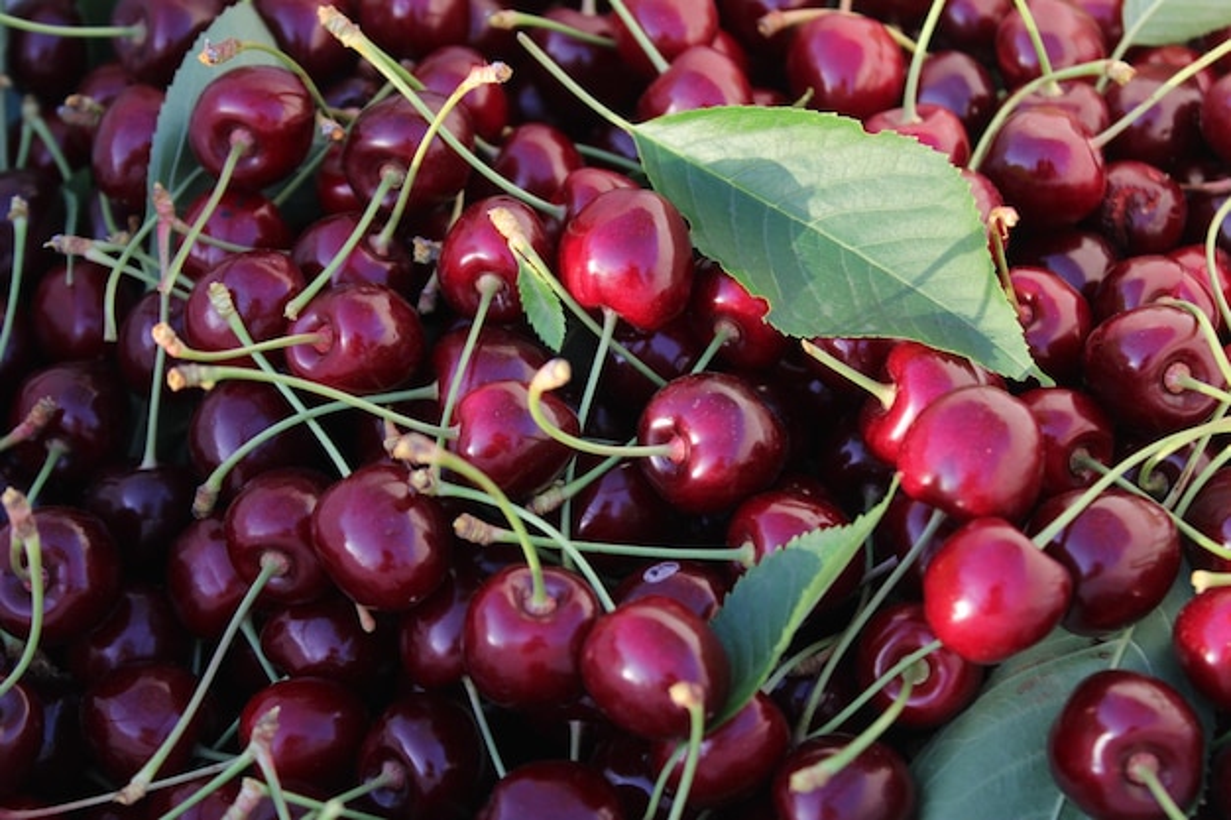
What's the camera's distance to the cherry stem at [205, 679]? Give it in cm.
Somewhere near 32 cm.
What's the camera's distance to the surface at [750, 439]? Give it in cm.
Somewhere near 31 cm.
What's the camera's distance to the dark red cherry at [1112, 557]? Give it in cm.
Somewhere near 29 cm.
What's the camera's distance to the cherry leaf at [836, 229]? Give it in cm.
Somewhere near 33 cm.
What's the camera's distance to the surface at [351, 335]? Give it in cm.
Somewhere near 33 cm.
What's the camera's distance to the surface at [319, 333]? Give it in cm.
Somewhere near 33 cm.
